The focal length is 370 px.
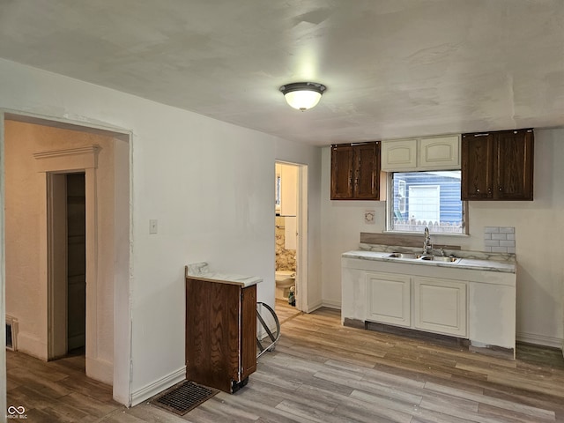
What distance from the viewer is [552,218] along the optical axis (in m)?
3.96

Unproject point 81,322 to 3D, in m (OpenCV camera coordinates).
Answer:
(-2.13, 1.18, 3.96)

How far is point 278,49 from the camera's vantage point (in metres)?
1.88

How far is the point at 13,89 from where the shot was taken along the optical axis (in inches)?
82.2

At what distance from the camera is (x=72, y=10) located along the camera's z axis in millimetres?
1509

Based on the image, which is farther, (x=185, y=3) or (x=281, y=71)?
(x=281, y=71)

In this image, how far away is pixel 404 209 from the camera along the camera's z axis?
16.1 ft

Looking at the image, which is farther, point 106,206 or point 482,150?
point 482,150

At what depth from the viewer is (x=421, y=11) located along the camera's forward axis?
4.95 feet

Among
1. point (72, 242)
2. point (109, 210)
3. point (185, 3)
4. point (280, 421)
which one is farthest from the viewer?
point (72, 242)

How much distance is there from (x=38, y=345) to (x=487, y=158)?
16.3ft

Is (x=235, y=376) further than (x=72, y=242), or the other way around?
(x=72, y=242)

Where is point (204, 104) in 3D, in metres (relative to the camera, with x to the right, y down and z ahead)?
(-0.62, -0.86, 2.97)

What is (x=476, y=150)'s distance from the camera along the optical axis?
409 cm

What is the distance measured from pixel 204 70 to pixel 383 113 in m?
1.68

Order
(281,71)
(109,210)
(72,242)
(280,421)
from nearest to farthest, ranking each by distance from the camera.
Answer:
(281,71) → (280,421) → (109,210) → (72,242)

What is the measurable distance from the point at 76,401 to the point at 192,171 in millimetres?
2007

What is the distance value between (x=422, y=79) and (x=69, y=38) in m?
1.98

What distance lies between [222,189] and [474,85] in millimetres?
2259

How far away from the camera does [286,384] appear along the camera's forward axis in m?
3.12

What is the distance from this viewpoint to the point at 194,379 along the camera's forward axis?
3174 millimetres

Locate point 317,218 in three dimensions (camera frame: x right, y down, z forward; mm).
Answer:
(516, 96, 5387)

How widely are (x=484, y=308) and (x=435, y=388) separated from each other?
115 centimetres
